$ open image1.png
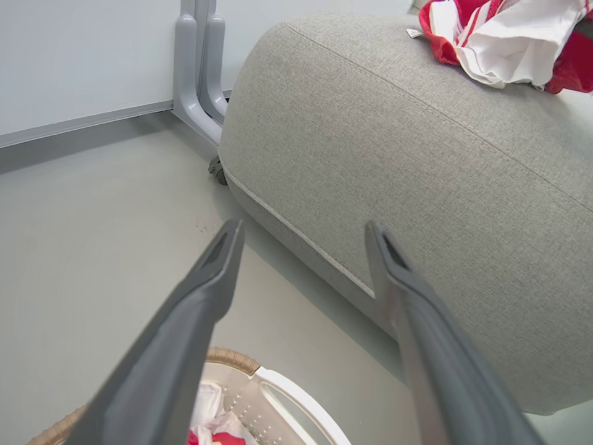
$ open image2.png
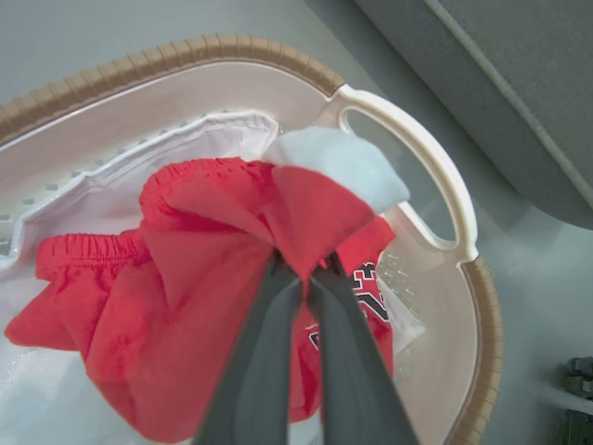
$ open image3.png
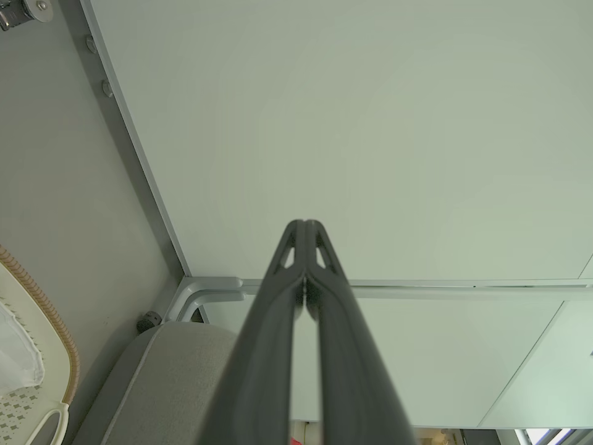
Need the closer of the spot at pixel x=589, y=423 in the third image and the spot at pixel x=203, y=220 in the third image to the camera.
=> The spot at pixel x=203, y=220 in the third image.
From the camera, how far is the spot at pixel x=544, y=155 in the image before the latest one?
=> Approx. 10.8 in.
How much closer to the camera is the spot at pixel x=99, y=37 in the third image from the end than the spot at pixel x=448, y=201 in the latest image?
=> 9.9 in.
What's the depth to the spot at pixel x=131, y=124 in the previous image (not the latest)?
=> Approx. 6.9 in.
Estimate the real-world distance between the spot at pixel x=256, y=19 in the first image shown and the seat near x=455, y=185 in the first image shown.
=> Approx. 24.2 in.
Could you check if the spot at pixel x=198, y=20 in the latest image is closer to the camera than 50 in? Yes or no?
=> Yes.
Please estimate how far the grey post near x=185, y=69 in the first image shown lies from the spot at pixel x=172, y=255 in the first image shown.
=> Approx. 14.9 in.
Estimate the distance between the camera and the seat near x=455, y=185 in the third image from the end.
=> Approx. 11.3 in.
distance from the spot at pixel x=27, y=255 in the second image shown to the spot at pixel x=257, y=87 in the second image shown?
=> Approx. 6.5 in.
